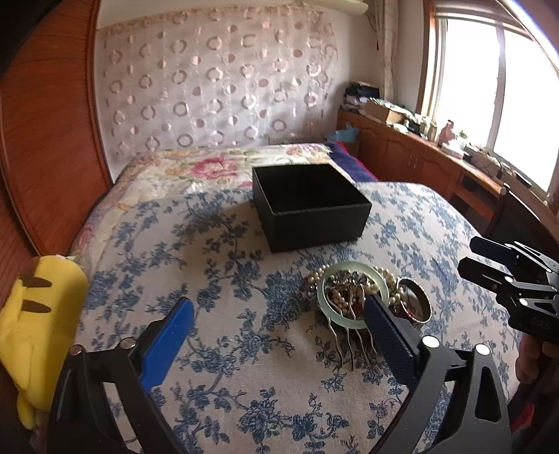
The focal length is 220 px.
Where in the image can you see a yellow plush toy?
[37, 314]

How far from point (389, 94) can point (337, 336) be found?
2324 millimetres

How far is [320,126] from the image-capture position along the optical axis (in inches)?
80.63

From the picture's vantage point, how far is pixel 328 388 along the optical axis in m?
0.142

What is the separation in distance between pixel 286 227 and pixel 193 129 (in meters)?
2.006

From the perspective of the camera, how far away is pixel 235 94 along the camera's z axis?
1.653 meters

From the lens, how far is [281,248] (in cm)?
25.2

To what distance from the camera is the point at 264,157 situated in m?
1.241

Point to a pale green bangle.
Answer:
[352,296]

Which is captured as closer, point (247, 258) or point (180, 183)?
point (247, 258)

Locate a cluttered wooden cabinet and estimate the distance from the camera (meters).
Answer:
(419,150), 1.196 meters

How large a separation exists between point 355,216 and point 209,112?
198.8 centimetres

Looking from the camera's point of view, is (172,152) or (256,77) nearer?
(172,152)

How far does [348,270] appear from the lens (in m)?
0.209

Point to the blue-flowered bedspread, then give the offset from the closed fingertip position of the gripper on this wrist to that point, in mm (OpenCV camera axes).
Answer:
[227,280], offset (-55, 11, 93)

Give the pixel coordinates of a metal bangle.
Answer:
(416, 304)

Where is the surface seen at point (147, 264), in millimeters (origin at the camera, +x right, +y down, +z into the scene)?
(-162, 34, 229)

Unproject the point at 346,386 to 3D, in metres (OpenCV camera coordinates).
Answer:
(0.056, 0.125, 0.143)

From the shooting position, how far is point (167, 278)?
0.218m

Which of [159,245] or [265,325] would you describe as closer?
[265,325]

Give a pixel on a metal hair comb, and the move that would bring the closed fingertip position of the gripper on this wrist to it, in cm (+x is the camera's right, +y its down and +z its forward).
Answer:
(350, 343), offset (6.6, 6.3, 4.3)

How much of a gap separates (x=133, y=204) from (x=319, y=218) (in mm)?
845

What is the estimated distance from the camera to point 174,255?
0.245 metres
